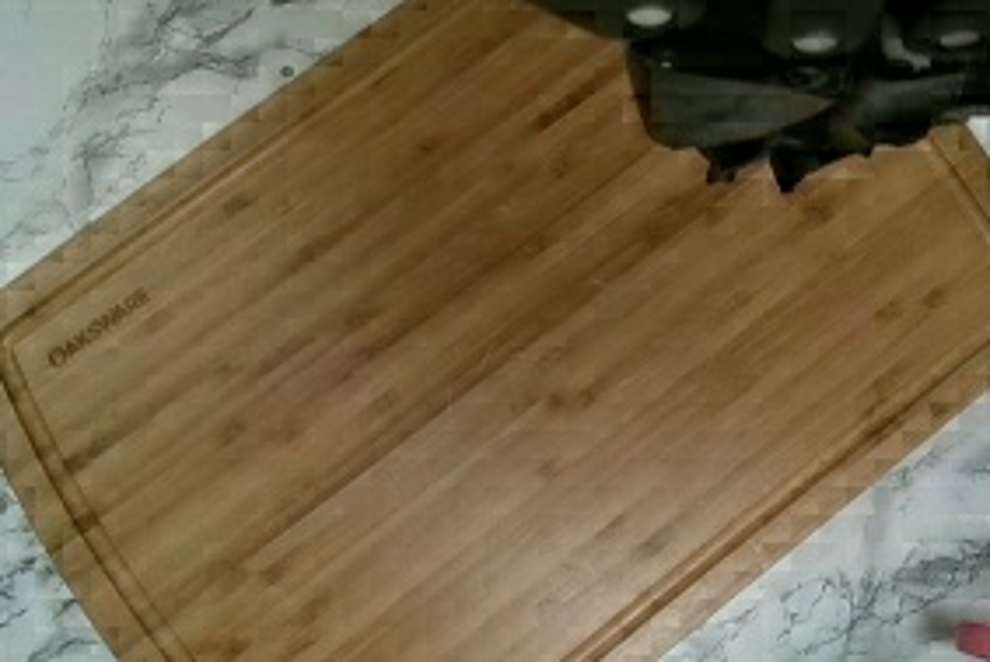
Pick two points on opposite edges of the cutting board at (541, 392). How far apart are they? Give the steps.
Actual size ≈ 29.6 cm
Edges: (307, 71), (705, 617)
Size in pixels = √((705 − 307)² + (617 − 71)²) = 676 px
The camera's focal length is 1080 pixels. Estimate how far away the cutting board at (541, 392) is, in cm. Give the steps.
Distance from the camera = focal length × actual size ÷ size in pixels = 1080 × 29.6 ÷ 676 = 47.3 cm
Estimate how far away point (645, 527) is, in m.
0.45
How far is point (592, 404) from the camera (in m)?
0.46
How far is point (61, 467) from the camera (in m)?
0.46
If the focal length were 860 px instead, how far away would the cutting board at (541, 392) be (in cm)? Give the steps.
Distance from the camera = focal length × actual size ÷ size in pixels = 860 × 29.6 ÷ 676 = 37.7 cm
